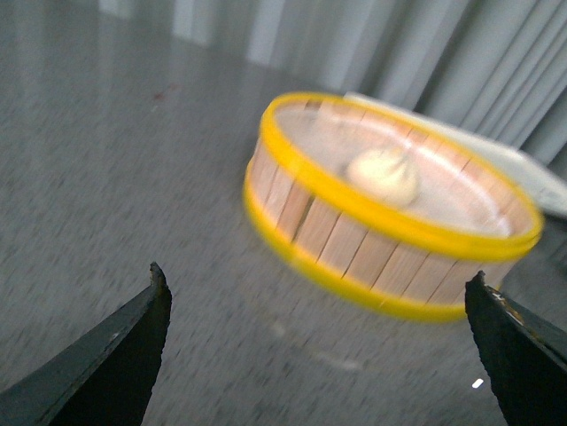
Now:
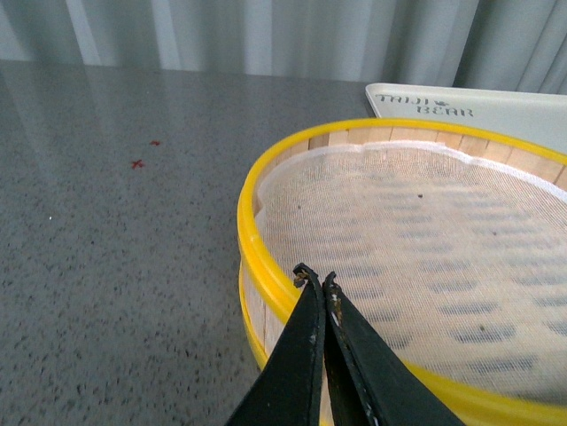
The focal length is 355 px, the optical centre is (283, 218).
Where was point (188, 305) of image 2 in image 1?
[204, 187]
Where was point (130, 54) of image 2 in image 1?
[146, 13]
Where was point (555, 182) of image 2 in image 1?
[462, 169]
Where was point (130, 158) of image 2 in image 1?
[151, 91]
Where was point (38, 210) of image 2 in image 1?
[80, 106]
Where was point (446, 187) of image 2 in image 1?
hidden
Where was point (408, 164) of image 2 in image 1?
[370, 140]
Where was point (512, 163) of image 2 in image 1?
[438, 154]
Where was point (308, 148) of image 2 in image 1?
[305, 108]
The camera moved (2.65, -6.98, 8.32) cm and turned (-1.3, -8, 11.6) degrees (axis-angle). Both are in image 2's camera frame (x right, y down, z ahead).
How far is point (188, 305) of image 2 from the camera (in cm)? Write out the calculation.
In image 1: (204, 187)
Lens distortion: small
Without the rotation = (204, 187) rotated by (1.3, 8, -11.6) degrees = (249, 191)
Shift in y = 191 - 305 = -114 px
Pixels from centre = 191 - 218 = -27 px
Depth = (focal length * move down - pixels from centre * move ahead) / shift = (355 * (-6.98) - (-27) * 8.32) / (-114) = (-2477.9 - (-224.64)) / (-114) = -2253.26 / (-114) = 19.8 cm
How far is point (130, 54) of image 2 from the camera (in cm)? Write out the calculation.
In image 1: (146, 13)
Lens distortion: small
Without the rotation = (146, 13) rotated by (1.3, 8, -11.6) degrees = (162, 39)
Shift in x = 162 - 130 = 32 px
Pixels from centre = 162 - 283 = -121 px
Depth = (focal length * move right - pixels from centre * move ahead) / shift = (355 * 2.65 - (-121) * 8.32) / 32 = (940.75 - (-1006.72)) / 32 = 1947.47 / 32 = 60.9 cm
